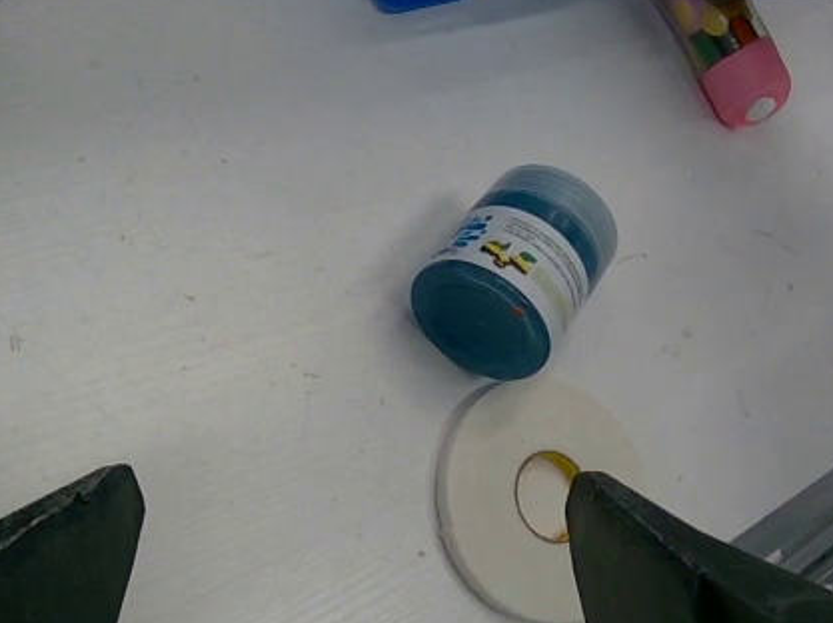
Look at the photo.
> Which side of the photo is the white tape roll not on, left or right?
left
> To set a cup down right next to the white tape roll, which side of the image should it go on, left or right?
right
